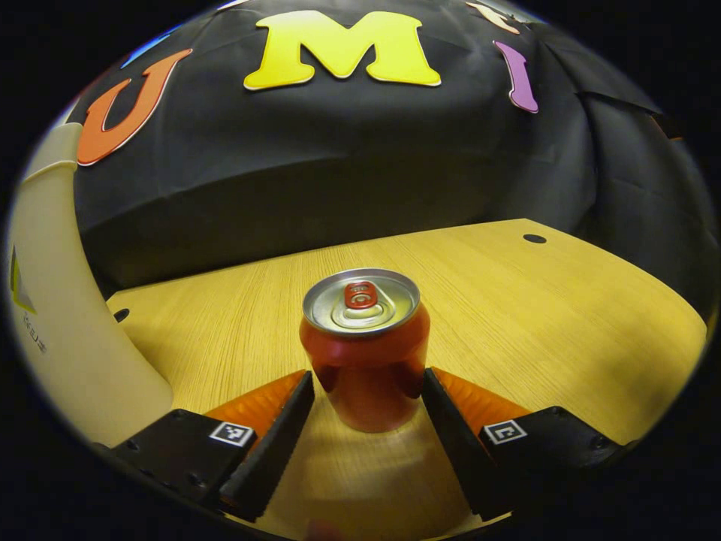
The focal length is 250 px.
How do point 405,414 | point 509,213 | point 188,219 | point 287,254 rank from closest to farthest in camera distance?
point 405,414, point 188,219, point 287,254, point 509,213

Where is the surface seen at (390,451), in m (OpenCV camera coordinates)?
(0.017, 0.128, 0.109)

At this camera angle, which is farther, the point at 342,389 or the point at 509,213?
the point at 509,213

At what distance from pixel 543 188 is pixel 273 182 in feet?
2.201

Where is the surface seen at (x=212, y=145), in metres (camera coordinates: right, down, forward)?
(-0.239, -0.227, 0.279)

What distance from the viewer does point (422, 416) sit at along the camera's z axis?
133 millimetres

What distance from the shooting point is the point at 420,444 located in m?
0.111

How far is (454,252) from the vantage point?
0.363 metres

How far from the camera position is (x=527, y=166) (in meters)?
0.445

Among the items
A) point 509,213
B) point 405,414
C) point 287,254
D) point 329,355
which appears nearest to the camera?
point 329,355

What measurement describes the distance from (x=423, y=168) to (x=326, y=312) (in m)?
0.396

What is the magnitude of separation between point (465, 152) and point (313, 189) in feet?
1.006

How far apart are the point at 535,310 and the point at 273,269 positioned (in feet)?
1.284

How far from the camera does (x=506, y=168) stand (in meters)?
0.436

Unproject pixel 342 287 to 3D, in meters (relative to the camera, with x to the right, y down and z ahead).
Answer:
(-0.009, 0.009, 0.118)

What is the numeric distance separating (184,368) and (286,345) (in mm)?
125

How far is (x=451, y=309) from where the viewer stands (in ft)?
0.767

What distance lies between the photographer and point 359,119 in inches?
12.49

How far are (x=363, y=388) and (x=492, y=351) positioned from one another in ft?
0.443

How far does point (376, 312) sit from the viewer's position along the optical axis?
100 millimetres

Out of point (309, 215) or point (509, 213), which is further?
point (509, 213)

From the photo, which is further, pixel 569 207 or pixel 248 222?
pixel 569 207

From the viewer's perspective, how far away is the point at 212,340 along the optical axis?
8.99 inches
